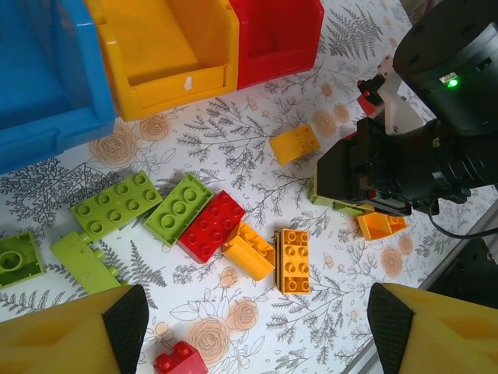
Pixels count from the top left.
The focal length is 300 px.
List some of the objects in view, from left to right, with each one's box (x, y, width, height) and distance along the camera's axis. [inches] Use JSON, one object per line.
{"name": "blue plastic bin", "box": [0, 0, 115, 174], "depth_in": 10.0}
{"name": "green toy brick", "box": [0, 231, 44, 58], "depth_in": 8.0}
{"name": "green toy brick", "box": [51, 231, 70, 64], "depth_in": 8.3}
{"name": "green toy brick", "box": [71, 171, 92, 71], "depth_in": 9.3}
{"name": "yellow plastic bin", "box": [85, 0, 154, 121], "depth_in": 12.3}
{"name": "green toy brick", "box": [145, 174, 68, 72], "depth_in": 10.9}
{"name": "red toy brick", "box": [178, 191, 67, 72], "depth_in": 10.7}
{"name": "orange toy brick", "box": [222, 221, 53, 59], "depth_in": 10.5}
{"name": "red plastic bin", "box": [230, 0, 94, 89], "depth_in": 15.3}
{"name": "orange toy brick", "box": [269, 125, 51, 40], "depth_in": 13.9}
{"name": "orange toy brick", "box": [275, 229, 35, 65], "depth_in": 12.0}
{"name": "red toy brick", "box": [357, 93, 20, 24], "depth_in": 11.3}

